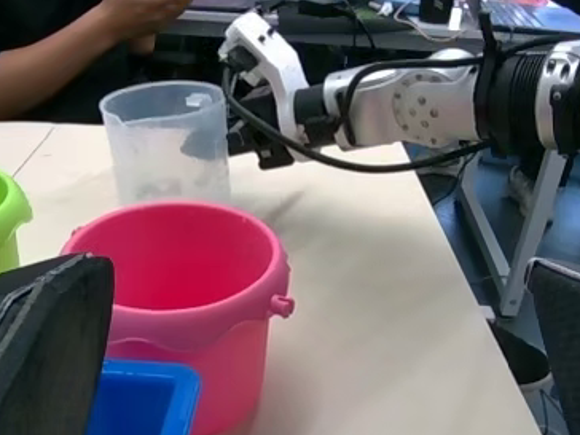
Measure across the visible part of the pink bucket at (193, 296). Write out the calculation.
Real span ≈ 13.5 cm
Edge pixels: (153, 203), (245, 417)
Span in the image = sqrt((245 - 153)^2 + (417 - 203)^2) = 233 px
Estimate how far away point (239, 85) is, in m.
0.526
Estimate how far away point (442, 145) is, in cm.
47.3
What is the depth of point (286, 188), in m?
0.595
